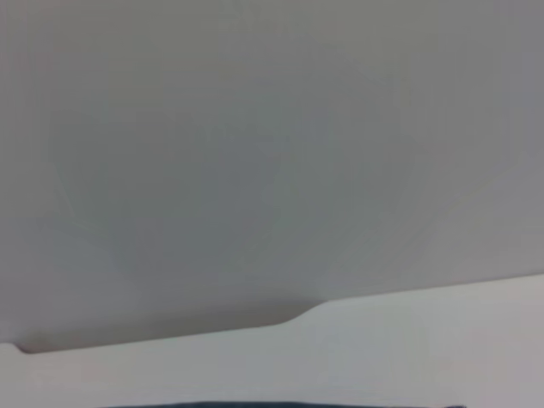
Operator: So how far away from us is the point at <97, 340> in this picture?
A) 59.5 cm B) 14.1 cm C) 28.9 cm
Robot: A
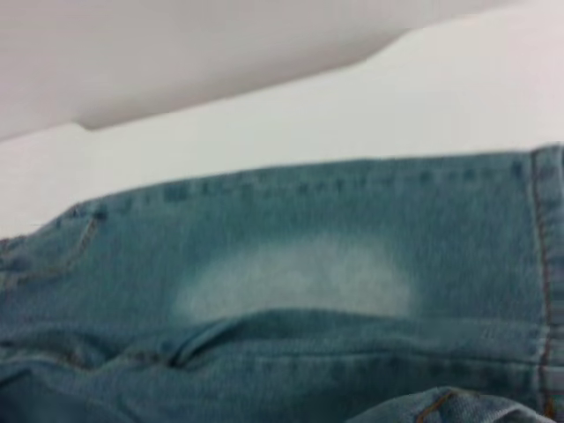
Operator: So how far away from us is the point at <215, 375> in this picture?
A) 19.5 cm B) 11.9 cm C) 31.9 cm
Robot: C
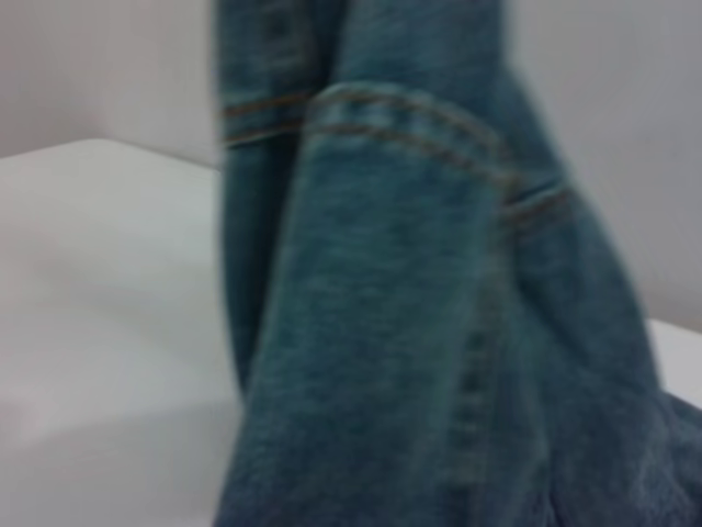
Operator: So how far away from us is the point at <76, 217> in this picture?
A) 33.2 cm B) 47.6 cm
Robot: B
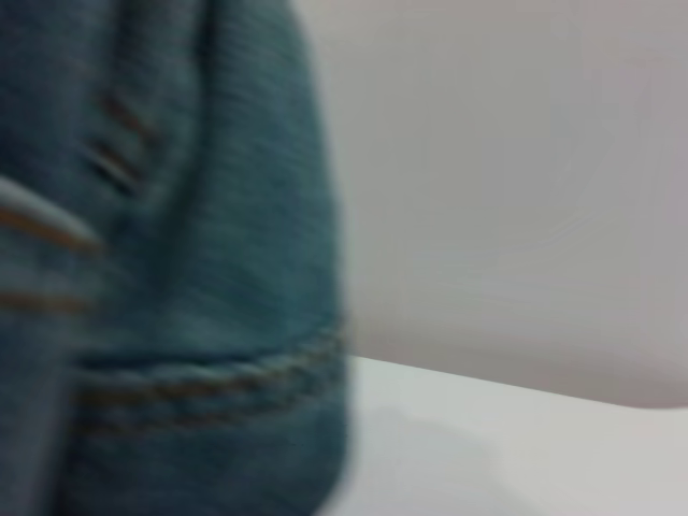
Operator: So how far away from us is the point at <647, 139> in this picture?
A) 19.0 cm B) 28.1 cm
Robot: B
